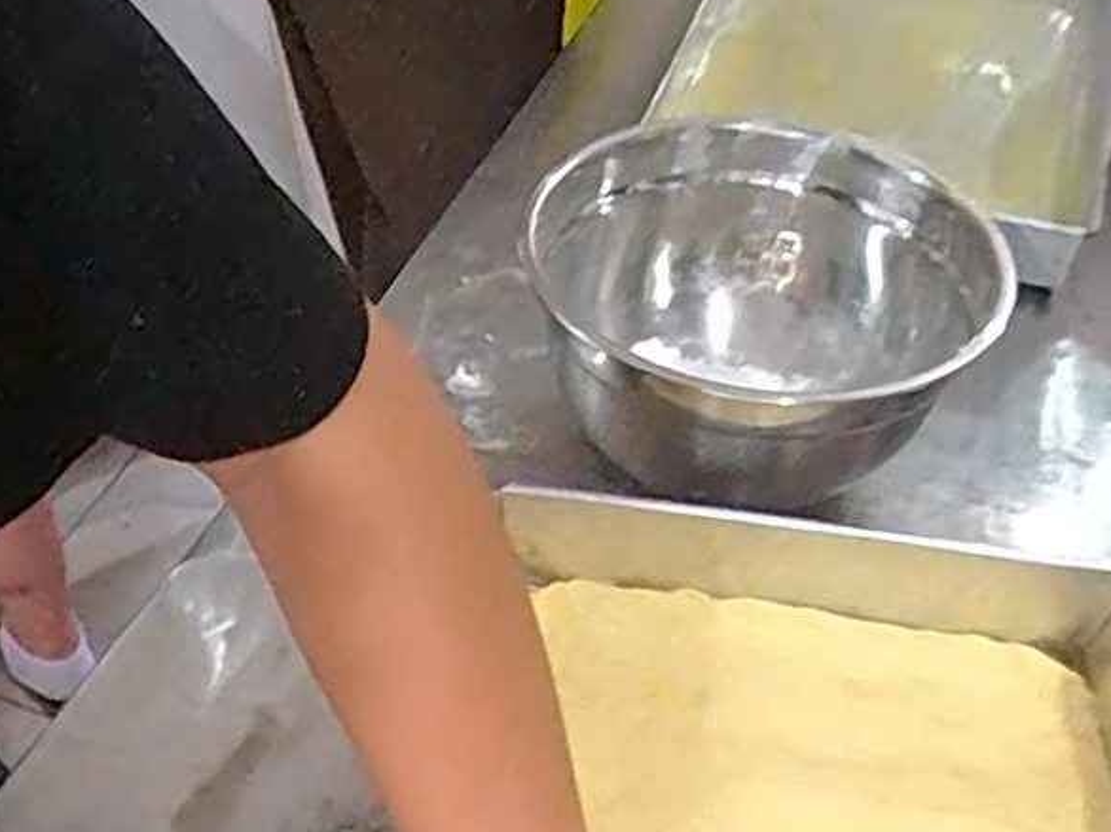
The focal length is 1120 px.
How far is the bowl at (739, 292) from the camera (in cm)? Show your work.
Edges: (529, 282), (1018, 282)
Actual span ≈ 23.9 cm
Span in pixels = 1018 − 529 = 489 px
Distance = focal length × actual span ÷ span in pixels = 1120 × 23.9 ÷ 489 = 54.7 cm
